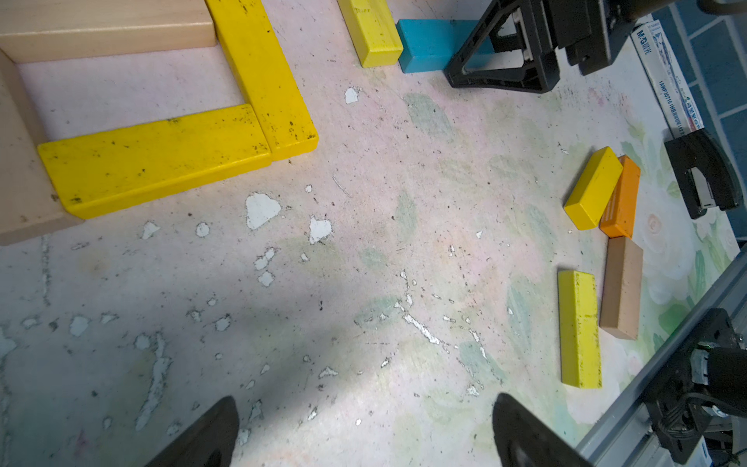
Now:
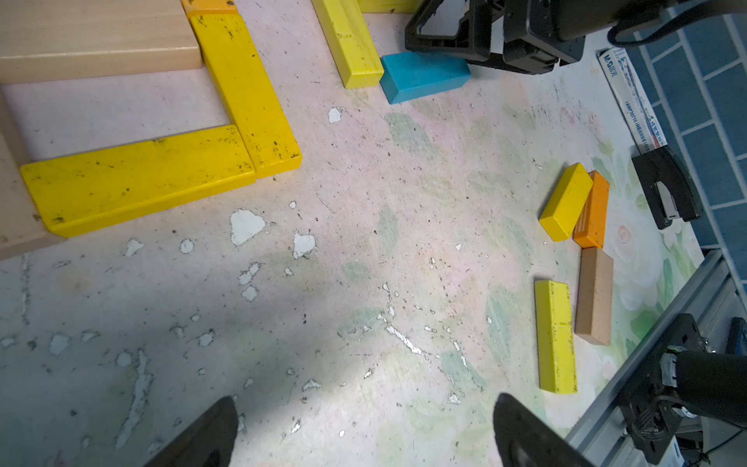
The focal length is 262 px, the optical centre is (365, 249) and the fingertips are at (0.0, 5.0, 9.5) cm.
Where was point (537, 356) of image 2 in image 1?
[559, 349]
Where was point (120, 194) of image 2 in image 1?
[135, 175]
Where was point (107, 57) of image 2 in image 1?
[121, 34]
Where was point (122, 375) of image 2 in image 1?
[141, 358]
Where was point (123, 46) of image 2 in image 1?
[136, 22]
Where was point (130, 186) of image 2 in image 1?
[145, 167]
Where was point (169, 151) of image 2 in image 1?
[183, 131]
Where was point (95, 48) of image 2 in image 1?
[108, 24]
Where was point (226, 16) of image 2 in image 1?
out of view
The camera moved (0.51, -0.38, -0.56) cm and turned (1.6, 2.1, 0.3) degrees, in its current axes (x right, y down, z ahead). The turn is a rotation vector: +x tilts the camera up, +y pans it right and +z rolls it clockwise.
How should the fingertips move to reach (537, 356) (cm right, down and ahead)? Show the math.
In image 1: (559, 349)
Lens distortion: small
Corrected for the turn = (559, 349) rotated by (-1.6, -2.1, -0.3) degrees = (547, 354)
Parallax in x = 547 - 537 = 10 px
Pixels from centre = 547 - 365 = 182 px
Depth = (focal length * move right - pixels from centre * move ahead) / parallax = (262 * 0.51 - 182 * (-0.56)) / 10 = (133.62 - (-101.92)) / 10 = 235.54 / 10 = 23.6 cm
Right of the camera ~ 15.5 cm
Down from the camera ~ 9.0 cm
From the fingertips = (right, down, depth) - fingertips = (15.5, 9.0, 23.6) - (0.0, 5.0, 9.5) = (15.5, 4.0, 14.1) cm
Would closing now pinch that exact spot? no
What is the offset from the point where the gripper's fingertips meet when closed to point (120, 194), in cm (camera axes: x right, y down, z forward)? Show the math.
In image 1: (135, 175)
Lens distortion: small
Corrected for the turn = (135, 175) rotated by (-1.6, -2.1, -0.3) degrees = (119, 182)
Parallax in y = 182 - 194 = -12 px
Pixels from centre = 182 - 249 = -67 px
Depth = (focal length * move down - pixels from centre * move ahead) / parallax = (262 * (-0.38) - (-67) * (-0.56)) / (-12) = (-99.56 - 37.52) / (-12) = -137.08 / (-12) = 11.4 cm
Right of the camera = (x - centre x) * depth / focal length = (120 - 365) * 11.4 / 262 = -10.7 cm
Down from the camera = (y - centre y) * depth / focal length = (194 - 249) * 11.4 / 262 = -2.4 cm
From the fingertips = (right, down, depth) - fingertips = (-10.7, -2.4, 11.4) - (0.0, 5.0, 9.5) = (-10.7, -7.4, 1.9) cm
Would closing now pinch that exact spot? no
